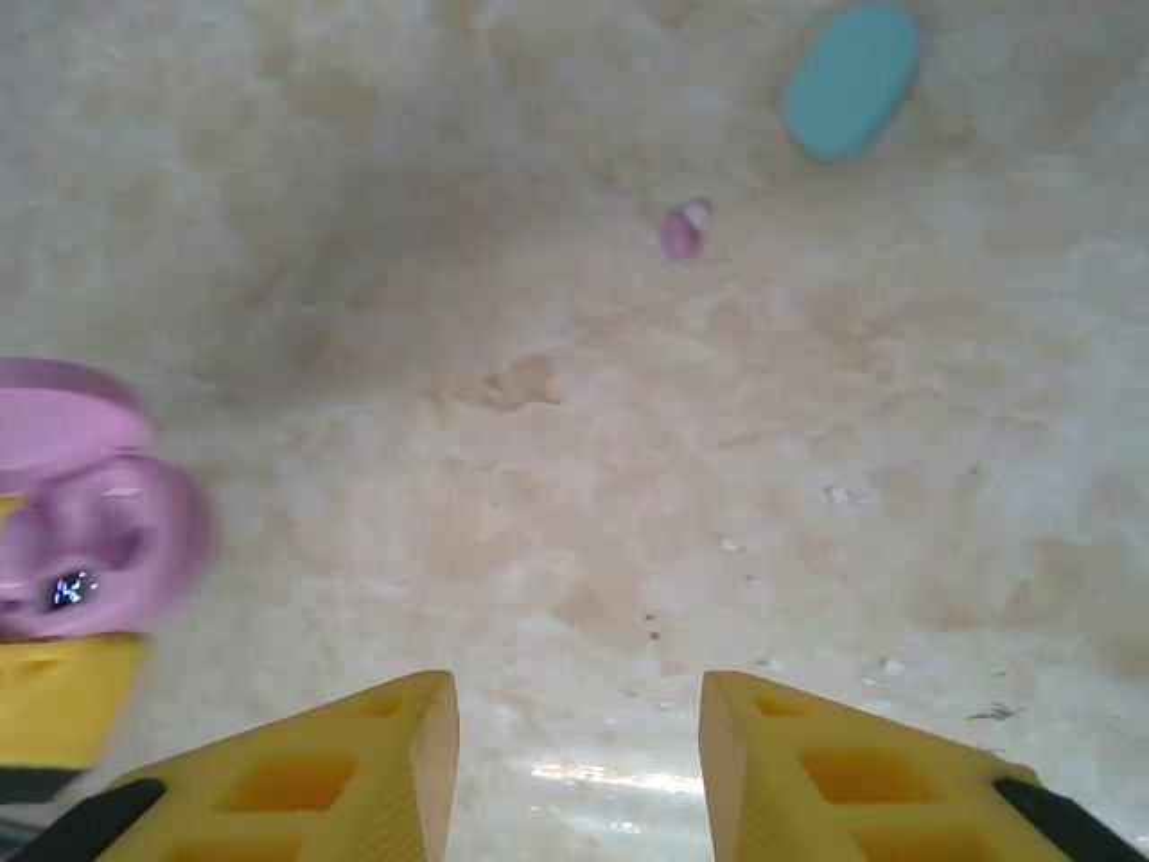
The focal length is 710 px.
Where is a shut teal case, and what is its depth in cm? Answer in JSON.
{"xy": [853, 76], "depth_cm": 28.0}
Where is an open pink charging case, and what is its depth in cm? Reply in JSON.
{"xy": [81, 528], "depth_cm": 16.1}
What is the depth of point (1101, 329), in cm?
26.4
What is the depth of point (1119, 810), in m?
0.256
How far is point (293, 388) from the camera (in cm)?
41.9
